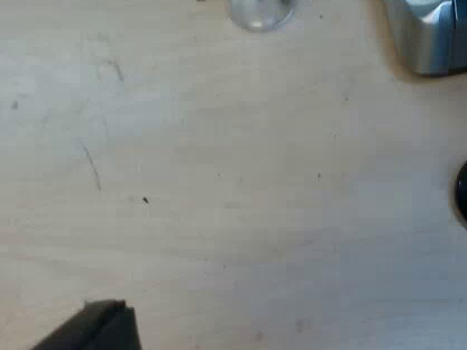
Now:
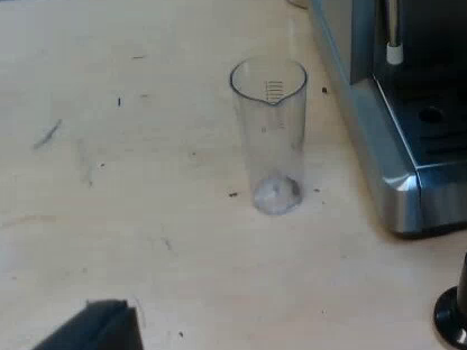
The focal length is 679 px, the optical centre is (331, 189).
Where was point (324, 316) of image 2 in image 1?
[321, 181]
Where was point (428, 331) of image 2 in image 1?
[446, 205]
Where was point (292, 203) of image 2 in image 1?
[280, 16]
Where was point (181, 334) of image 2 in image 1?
[145, 201]
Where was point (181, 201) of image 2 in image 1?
[132, 4]
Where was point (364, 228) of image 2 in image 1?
[373, 56]
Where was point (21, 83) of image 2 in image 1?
out of view
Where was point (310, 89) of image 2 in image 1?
out of view
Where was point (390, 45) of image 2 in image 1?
out of view
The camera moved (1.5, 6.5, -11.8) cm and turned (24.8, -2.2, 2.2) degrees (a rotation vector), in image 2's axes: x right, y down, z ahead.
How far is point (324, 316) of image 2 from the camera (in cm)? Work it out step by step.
In image 1: (321, 181)
Lens distortion: small
With the camera's turn undone = (321, 181) rotated by (-24.8, 2.2, -2.2) degrees = (354, 493)
Parallax in y = 493 - 316 = 177 px
Pixels from centre = 493 - 189 = 304 px
Depth = (focal length · move down - pixels from centre · move ahead) / parallax = (679 · 6.5 - 304 · (-11.8)) / 177 = (4413.5 - (-3587.2)) / 177 = 8000.7 / 177 = 45.2 cm
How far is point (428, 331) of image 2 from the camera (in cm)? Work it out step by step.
In image 1: (446, 205)
Lens distortion: small
With the camera's turn undone = (446, 205) rotated by (-24.8, 2.2, -2.2) degrees = (495, 518)
Parallax in y = 518 - 331 = 187 px
Pixels from centre = 518 - 189 = 329 px
Depth = (focal length · move down - pixels from centre · move ahead) / parallax = (679 · 6.5 - 329 · (-11.8)) / 187 = (4413.5 - (-3882.2)) / 187 = 8295.7 / 187 = 44.4 cm
